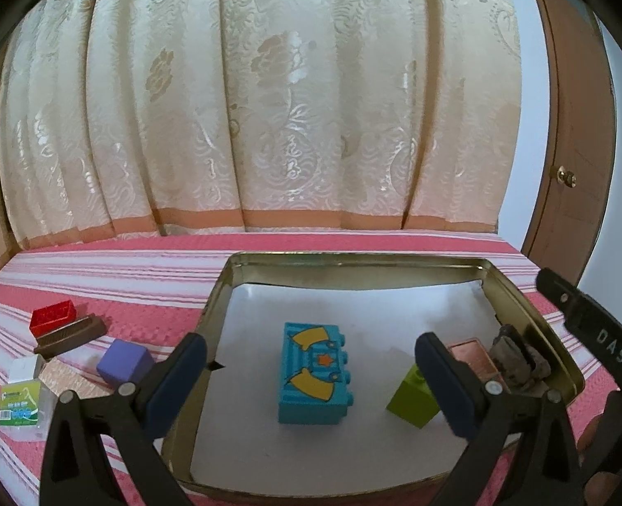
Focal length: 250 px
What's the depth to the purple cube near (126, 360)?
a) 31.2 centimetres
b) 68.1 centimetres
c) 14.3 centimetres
c) 14.3 centimetres
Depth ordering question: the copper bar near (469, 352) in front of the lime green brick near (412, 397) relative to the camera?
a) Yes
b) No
b) No
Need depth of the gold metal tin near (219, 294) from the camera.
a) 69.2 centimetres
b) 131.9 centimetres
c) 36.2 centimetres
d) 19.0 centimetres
d) 19.0 centimetres
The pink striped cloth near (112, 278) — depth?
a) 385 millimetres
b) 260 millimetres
b) 260 millimetres
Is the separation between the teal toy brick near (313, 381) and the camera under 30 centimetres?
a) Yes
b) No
a) Yes
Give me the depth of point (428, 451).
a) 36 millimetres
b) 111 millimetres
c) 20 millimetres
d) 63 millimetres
b) 111 millimetres
